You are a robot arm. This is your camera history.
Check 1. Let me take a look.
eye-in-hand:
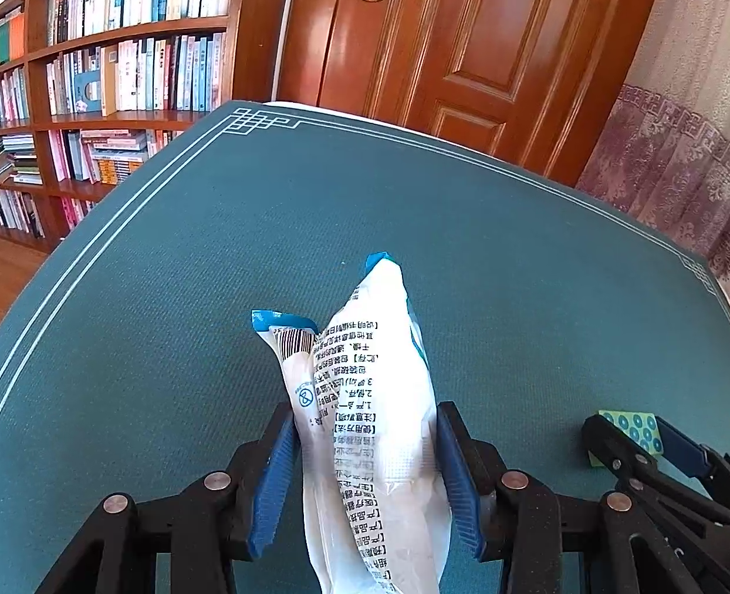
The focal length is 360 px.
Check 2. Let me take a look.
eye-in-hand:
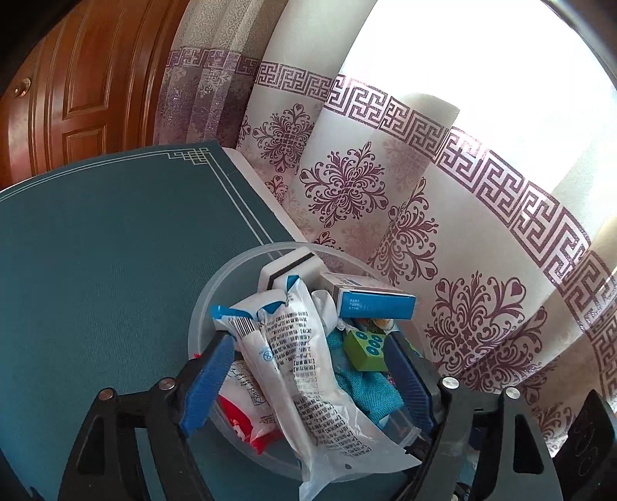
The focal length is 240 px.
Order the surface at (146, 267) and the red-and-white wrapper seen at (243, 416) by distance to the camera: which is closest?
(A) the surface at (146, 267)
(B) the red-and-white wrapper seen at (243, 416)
B
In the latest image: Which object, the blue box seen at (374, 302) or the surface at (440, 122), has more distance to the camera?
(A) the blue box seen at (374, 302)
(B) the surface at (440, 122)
B
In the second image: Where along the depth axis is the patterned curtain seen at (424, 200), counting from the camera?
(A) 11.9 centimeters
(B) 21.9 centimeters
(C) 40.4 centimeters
B
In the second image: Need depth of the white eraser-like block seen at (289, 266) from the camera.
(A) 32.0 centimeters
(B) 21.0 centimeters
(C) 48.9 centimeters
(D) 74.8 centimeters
B
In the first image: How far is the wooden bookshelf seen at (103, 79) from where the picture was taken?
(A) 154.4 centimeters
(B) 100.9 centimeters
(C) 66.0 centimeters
C
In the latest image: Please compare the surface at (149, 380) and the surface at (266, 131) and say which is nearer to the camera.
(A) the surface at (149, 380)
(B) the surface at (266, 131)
A
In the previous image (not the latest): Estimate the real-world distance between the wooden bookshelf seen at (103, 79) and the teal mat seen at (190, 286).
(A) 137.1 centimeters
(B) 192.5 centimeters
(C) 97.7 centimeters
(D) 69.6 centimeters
C
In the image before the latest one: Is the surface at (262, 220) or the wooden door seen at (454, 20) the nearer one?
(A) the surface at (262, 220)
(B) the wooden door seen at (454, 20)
A
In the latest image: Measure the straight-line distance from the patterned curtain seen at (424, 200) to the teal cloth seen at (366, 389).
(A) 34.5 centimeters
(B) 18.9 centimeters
B
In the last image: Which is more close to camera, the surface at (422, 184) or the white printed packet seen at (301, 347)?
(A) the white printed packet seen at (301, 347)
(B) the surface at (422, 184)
A
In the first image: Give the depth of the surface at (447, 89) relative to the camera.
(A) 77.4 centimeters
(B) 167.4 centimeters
A
